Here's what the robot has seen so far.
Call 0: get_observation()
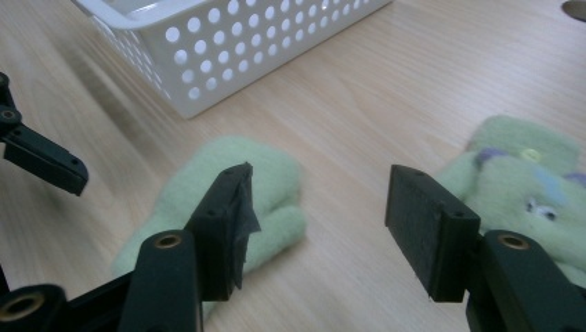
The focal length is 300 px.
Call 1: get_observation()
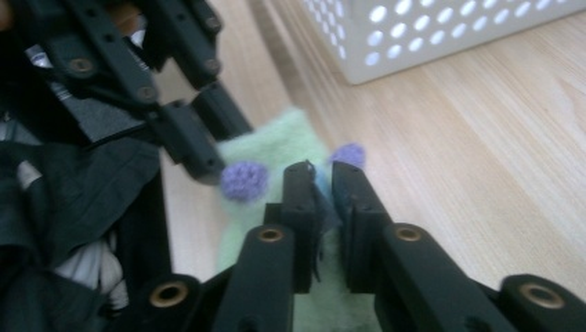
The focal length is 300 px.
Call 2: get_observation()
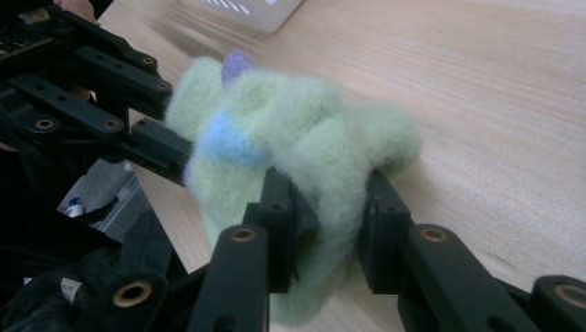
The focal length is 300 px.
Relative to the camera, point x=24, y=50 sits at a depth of 13.2 centimeters.
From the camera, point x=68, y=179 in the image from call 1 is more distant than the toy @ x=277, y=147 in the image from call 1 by 19.3 centimeters.
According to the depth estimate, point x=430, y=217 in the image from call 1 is 15.7 centimeters from the camera.
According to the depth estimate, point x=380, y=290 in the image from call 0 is 15.6 centimeters from the camera.
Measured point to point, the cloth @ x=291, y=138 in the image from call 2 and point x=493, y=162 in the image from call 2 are 7.6 centimeters apart.
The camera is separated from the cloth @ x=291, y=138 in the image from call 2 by 8.3 centimeters.
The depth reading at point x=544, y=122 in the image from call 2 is 10.4 centimeters.
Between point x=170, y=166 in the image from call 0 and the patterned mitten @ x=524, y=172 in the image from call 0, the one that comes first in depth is the patterned mitten @ x=524, y=172 in the image from call 0.
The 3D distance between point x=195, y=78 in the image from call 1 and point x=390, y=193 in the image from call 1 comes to 11.8 centimeters.
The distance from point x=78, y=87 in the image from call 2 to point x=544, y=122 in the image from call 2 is 21.4 centimeters.
